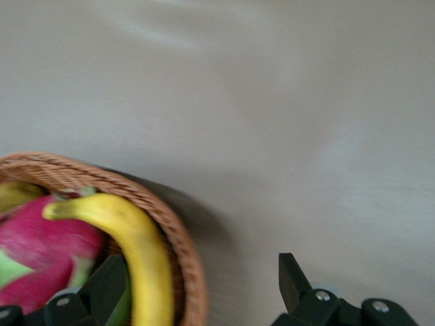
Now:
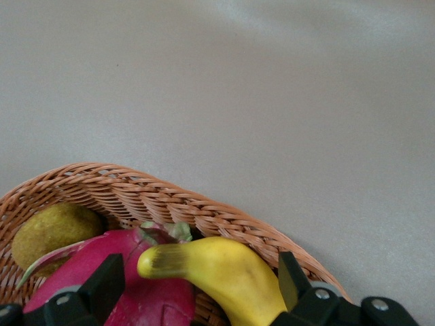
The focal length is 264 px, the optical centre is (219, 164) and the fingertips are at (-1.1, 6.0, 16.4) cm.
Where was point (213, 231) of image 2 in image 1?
[109, 190]
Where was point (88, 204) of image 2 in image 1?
[30, 180]
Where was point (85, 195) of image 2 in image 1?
[26, 174]
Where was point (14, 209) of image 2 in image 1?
out of view
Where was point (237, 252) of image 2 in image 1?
[111, 201]
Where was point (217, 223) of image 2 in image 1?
[107, 185]
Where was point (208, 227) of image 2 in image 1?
[105, 188]
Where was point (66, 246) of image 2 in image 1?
[9, 209]
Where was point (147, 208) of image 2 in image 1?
[69, 179]
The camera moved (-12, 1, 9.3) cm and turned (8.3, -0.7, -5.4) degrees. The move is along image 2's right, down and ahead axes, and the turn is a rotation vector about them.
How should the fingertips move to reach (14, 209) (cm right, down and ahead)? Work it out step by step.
Match in image 1: out of view, so can't triangulate
Estimated depth ≈ 22.0 cm
Right of the camera ≈ -17.3 cm
Down from the camera ≈ 3.8 cm
From the fingertips = (right, down, depth) - fingertips = (-17.3, 3.8, 22.0) - (-1.1, 6.0, 16.4) = (-16.2, -2.2, 5.6) cm
Between the fingers? no
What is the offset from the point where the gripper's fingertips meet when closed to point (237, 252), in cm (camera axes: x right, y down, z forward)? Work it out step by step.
Match in image 1: (111, 201)
Lens distortion: small
Without the rotation = (111, 201) rotated by (-8.3, 0.7, 5.4) degrees = (107, 230)
Shift in x = 107 - 237 = -130 px
Pixels from centre = 107 - 219 = -112 px
Depth = (focal length * move right - pixels from centre * move ahead) / shift = (264 * (-12) - (-112) * 9.3) / (-130) = (-3168 - (-1041.6)) / (-130) = -2126.4 / (-130) = 16.4 cm
Right of the camera = (x - centre x) * depth / focal length = (237 - 219) * 16.4 / 264 = 1.1 cm
Down from the camera = (y - centre y) * depth / focal length = (252 - 164) * 16.4 / 264 = 5.5 cm
From the fingertips = (right, down, depth) - fingertips = (1.1, 5.5, 16.4) - (-1.1, 6.0, 16.4) = (2.2, -0.5, 0.0) cm
Between the fingers? maybe
